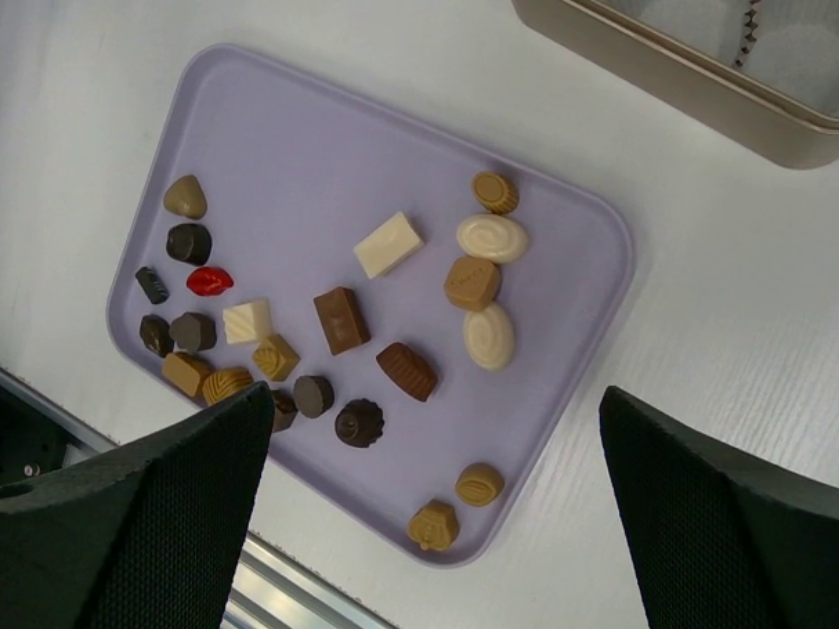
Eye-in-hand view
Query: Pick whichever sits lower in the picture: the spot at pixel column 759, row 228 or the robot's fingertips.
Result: the robot's fingertips
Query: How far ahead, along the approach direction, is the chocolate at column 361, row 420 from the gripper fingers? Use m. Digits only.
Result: 0.077
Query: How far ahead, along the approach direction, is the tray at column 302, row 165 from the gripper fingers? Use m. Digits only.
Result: 0.209
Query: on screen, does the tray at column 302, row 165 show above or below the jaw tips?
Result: above
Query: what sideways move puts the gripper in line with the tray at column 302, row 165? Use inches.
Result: left 3.4
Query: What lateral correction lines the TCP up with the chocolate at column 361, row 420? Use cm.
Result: left 4.5
